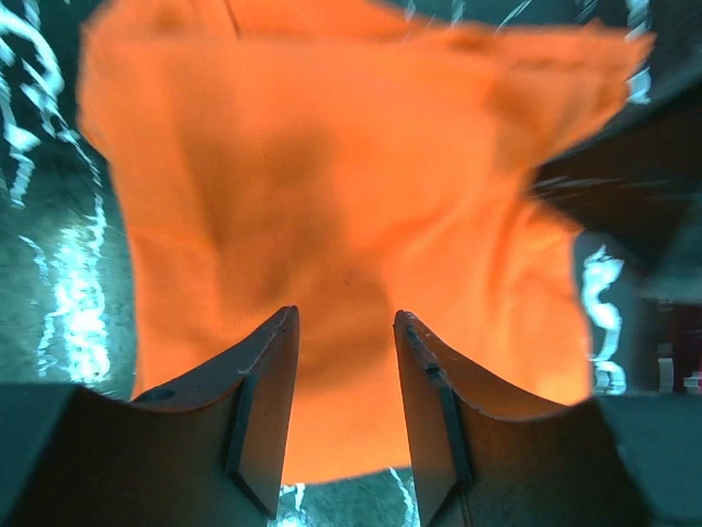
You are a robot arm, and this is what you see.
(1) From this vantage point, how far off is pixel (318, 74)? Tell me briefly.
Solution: In camera coordinates, pixel (318, 74) has a depth of 162 millimetres.
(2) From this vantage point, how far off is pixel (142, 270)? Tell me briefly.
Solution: In camera coordinates, pixel (142, 270) has a depth of 159 millimetres.
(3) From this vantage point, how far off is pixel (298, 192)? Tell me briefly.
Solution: In camera coordinates, pixel (298, 192) has a depth of 164 millimetres.
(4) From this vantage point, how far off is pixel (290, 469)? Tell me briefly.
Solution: In camera coordinates, pixel (290, 469) has a depth of 171 millimetres.
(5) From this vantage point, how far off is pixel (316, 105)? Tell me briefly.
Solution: In camera coordinates, pixel (316, 105) has a depth of 163 millimetres.
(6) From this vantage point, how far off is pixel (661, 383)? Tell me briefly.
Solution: In camera coordinates, pixel (661, 383) has a depth of 274 millimetres.
